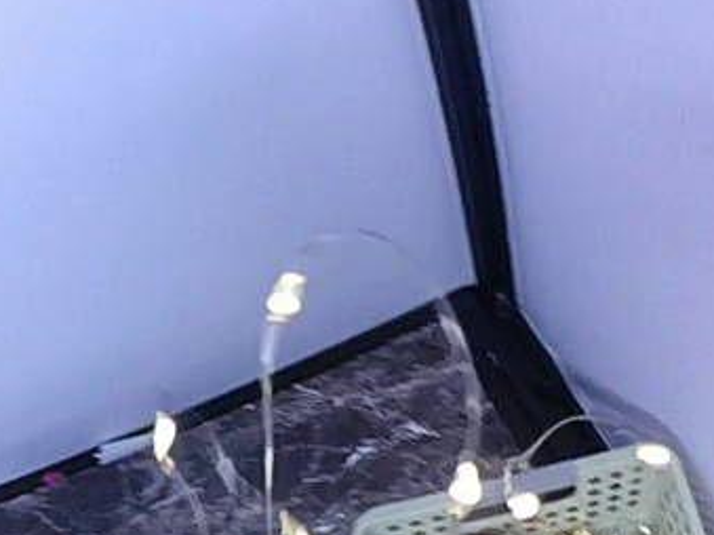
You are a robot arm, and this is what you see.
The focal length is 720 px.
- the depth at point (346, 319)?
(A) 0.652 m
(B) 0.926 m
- A
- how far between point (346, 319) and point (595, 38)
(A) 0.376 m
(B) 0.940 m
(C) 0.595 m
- A
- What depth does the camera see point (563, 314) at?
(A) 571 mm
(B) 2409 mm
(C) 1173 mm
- A
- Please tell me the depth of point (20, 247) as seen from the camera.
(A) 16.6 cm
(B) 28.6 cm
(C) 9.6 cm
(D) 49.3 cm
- D
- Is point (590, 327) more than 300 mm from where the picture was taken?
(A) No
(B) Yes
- B
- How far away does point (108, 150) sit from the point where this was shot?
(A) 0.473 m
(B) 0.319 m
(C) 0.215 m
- A
